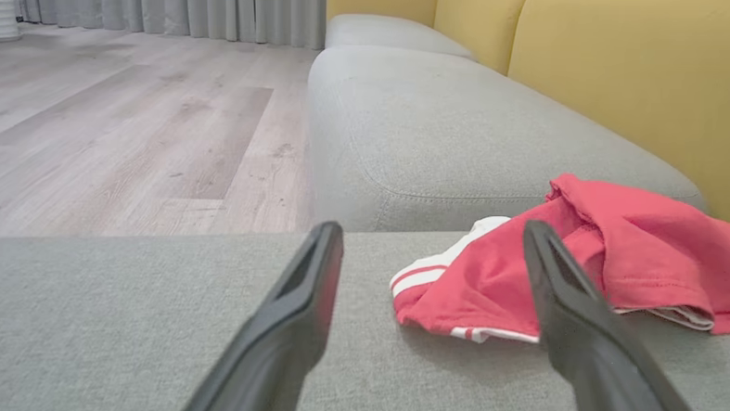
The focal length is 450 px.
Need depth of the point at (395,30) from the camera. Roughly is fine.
roughly 80 in
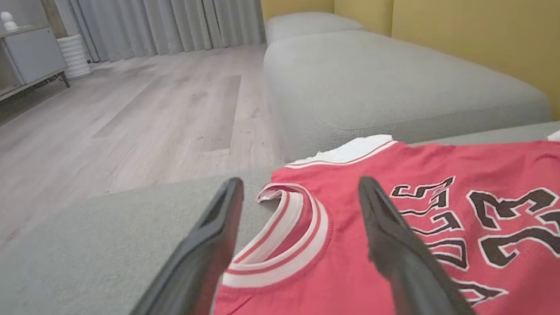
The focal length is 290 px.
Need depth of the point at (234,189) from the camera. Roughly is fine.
roughly 4 in
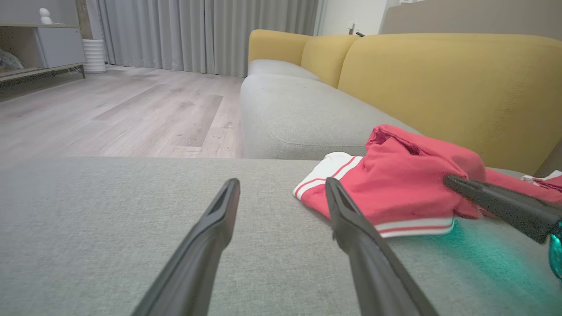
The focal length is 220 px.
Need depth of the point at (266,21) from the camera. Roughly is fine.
roughly 117 in
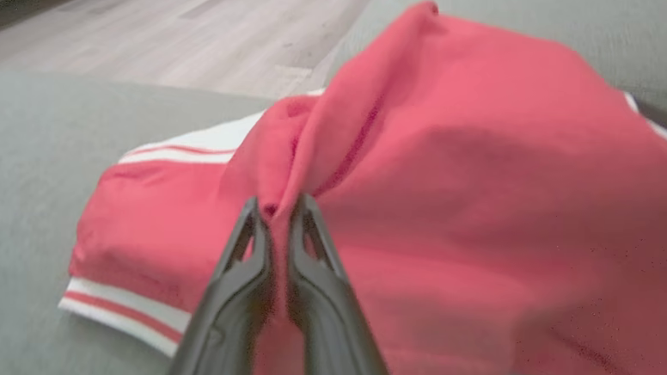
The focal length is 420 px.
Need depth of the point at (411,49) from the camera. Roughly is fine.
roughly 6 in
